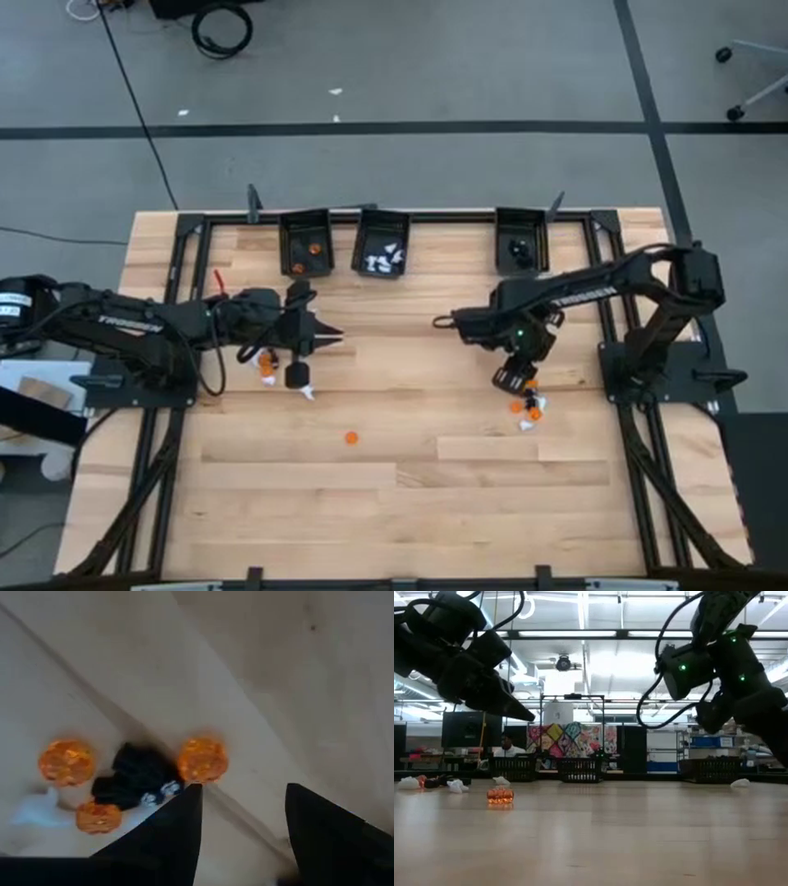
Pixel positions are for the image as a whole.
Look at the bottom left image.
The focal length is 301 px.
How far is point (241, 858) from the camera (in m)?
0.202
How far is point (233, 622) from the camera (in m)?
0.101
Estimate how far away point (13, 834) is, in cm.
17.2
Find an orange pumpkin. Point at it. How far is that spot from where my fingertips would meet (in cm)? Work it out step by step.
Where the fingertips would meet: at (246, 793), depth ~ 10.9 cm
Orange pumpkin: at (201, 760), depth ~ 13.3 cm
Ahead = object depth - fingertip depth = 13.3 - 10.9 = 2.4 cm
Right of the fingertips ~ -1.8 cm
Down from the fingertips ~ -1.1 cm
Total distance = sqrt(ahead**2 + right**2 + down**2) = sqrt(2.4**2 + (-1.8)**2 + (-1.1)**2) = 3.2 cm
